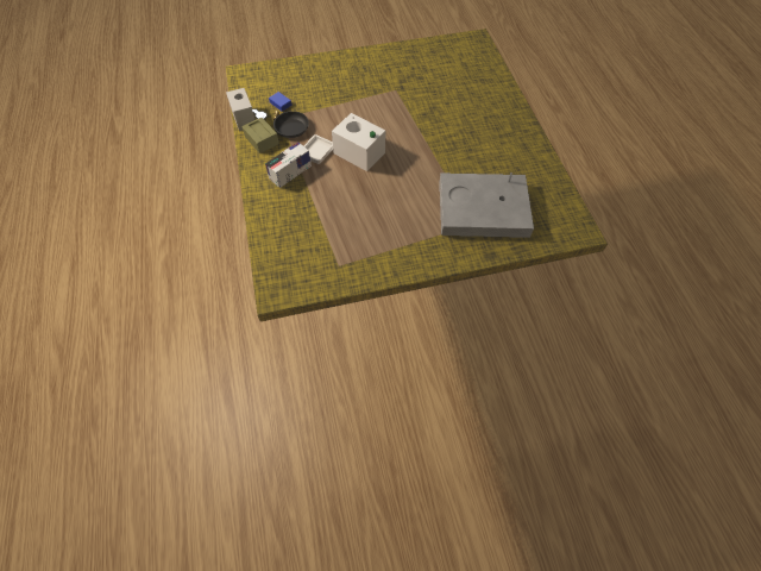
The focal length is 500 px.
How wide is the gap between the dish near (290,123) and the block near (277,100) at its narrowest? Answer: ~2.4cm
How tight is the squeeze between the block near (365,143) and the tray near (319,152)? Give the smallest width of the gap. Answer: ~0.9cm
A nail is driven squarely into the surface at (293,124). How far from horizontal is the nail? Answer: ~87 deg
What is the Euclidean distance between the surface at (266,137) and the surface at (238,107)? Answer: ~9.9cm
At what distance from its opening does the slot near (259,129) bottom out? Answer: ~0.4cm
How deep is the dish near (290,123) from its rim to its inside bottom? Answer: ~1.5cm
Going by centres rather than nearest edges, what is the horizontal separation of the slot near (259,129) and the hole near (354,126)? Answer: ~22.2cm
